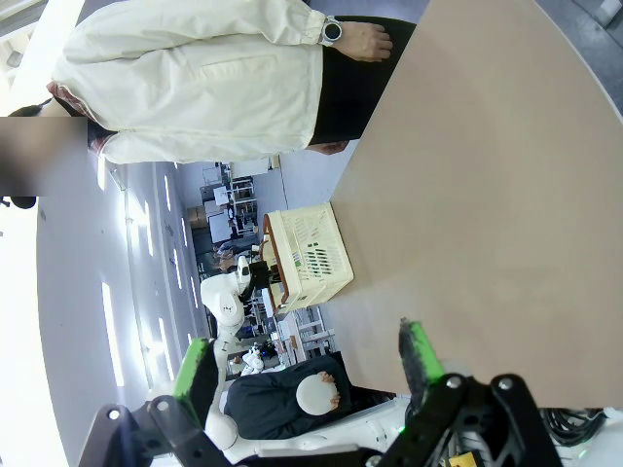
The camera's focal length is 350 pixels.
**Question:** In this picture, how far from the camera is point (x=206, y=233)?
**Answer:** Around 500.9 cm.

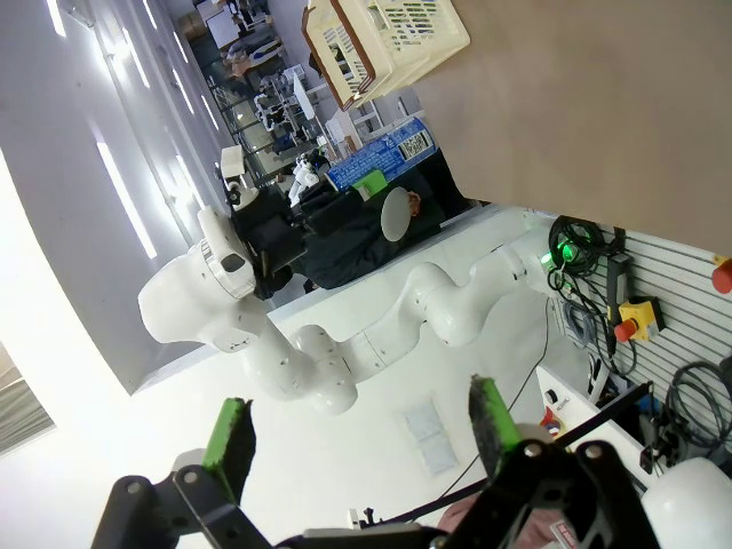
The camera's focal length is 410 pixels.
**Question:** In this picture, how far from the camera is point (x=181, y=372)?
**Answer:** Around 175.3 cm.

